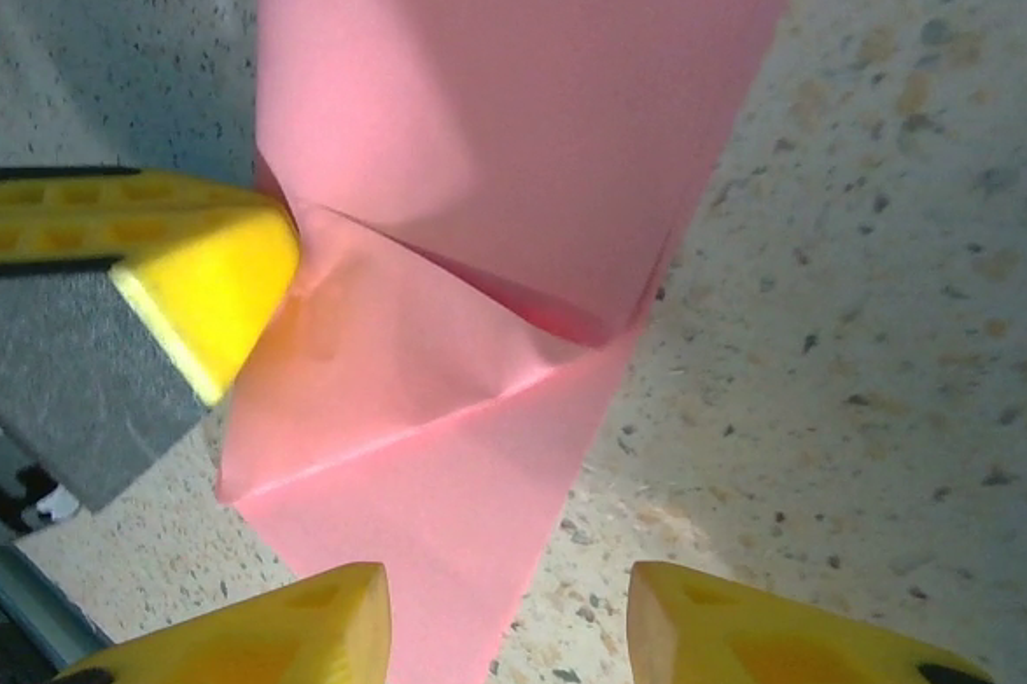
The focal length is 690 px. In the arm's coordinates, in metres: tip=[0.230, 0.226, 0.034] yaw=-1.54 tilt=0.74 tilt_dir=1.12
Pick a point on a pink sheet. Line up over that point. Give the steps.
Pink sheet: pixel (501, 98)
Spot straight below the gripper: (607, 533)
Gap right in the image ≈ -0.020 m
Gap up in the image ≈ 0.072 m
Image right, in the arm's axes = (cos(yaw), sin(yaw)) = (cos(-1.54), sin(-1.54)) = (0.031, -1.000)
Image up, in the arm's axes = (-sin(yaw), cos(yaw)) = (1.000, 0.031)
Move = gap right × image right + gap up × image up = -0.020 × (0.031, -1.000) + 0.072 × (1.000, 0.031) = (0.071, 0.022) m
Goal = tip + move = (0.230, 0.226) + (0.071, 0.022) = (0.301, 0.248) m
Distance to move = √(0.071² + 0.022²) = 0.074 m
Lined up to begin with (within 0.02 m)? 0.074 ≥ 0.02, so no
